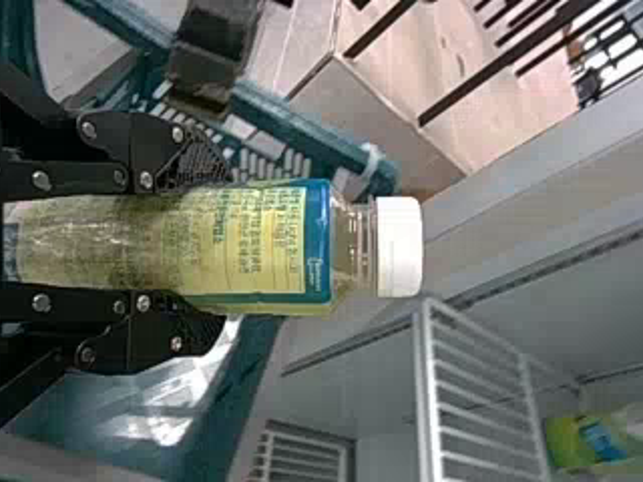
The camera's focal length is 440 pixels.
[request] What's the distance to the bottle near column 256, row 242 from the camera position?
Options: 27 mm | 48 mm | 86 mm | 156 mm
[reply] 156 mm
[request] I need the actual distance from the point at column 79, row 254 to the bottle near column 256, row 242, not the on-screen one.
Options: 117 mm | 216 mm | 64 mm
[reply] 64 mm
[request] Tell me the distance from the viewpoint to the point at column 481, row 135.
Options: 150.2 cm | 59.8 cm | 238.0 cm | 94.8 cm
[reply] 150.2 cm
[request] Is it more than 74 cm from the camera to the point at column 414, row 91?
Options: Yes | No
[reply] Yes
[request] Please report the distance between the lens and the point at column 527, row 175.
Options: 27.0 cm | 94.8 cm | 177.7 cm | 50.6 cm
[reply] 27.0 cm
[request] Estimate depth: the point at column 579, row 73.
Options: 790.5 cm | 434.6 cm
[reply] 434.6 cm
